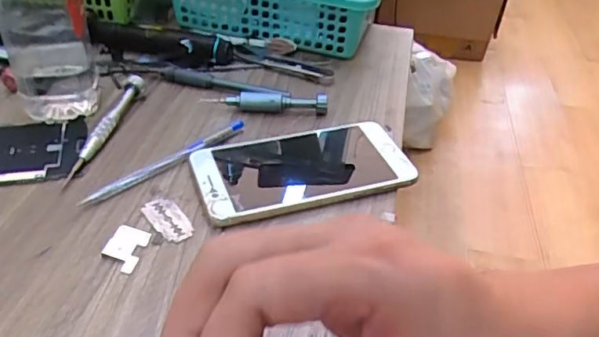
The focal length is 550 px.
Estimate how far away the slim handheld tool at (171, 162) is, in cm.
40.0
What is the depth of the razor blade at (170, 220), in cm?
35.8
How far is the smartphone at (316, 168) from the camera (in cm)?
39.9
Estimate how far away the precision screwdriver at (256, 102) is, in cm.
46.6
